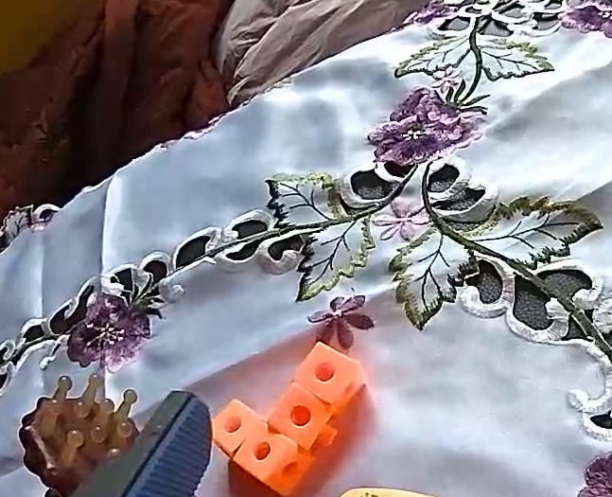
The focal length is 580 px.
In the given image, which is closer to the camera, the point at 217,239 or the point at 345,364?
the point at 345,364

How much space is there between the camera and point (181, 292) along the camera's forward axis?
0.31 metres

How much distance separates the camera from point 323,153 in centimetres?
33.4

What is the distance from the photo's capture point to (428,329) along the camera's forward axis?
0.23 metres

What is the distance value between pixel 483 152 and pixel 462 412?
137mm

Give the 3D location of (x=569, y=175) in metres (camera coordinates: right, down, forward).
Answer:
(0.122, -0.034, 0.249)

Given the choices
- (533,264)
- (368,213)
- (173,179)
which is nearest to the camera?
(533,264)

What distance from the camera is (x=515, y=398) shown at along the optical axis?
0.20 m

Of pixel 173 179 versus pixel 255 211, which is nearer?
pixel 255 211

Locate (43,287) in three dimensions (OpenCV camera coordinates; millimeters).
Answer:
(-184, 27, 374)

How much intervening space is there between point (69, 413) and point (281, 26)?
402 mm

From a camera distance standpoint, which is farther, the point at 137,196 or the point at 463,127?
the point at 137,196

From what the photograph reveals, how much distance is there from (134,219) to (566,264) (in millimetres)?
268

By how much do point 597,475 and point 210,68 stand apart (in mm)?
536

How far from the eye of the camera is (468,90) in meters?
0.32

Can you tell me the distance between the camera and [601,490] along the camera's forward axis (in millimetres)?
163

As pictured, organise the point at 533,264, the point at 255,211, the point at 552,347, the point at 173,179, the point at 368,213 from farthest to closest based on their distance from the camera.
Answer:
1. the point at 173,179
2. the point at 255,211
3. the point at 368,213
4. the point at 533,264
5. the point at 552,347

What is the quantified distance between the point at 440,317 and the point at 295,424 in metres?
0.07

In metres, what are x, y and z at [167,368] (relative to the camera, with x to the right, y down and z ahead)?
(-0.070, 0.059, 0.281)

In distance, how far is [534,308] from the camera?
219mm

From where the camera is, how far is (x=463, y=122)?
0.996ft

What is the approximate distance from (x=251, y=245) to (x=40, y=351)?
0.505 ft

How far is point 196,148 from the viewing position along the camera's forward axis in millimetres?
398
